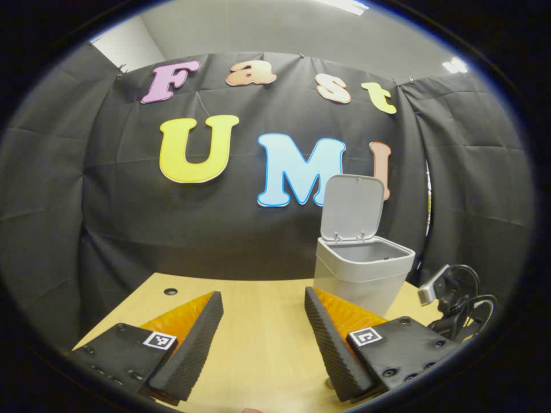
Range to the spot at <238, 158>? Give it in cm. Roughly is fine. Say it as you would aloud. Seventy-two centimetres.
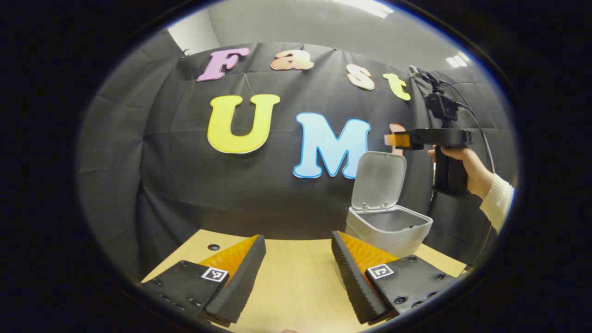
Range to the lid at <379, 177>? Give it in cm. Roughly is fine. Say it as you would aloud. Forty-three centimetres.
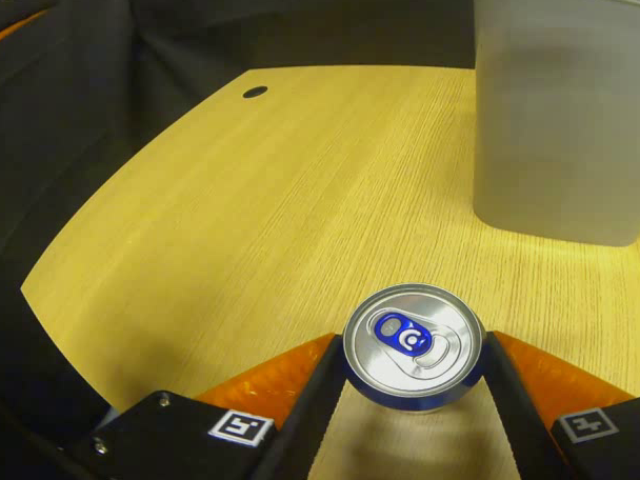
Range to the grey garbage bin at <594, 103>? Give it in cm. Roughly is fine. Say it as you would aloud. Thirteen centimetres.
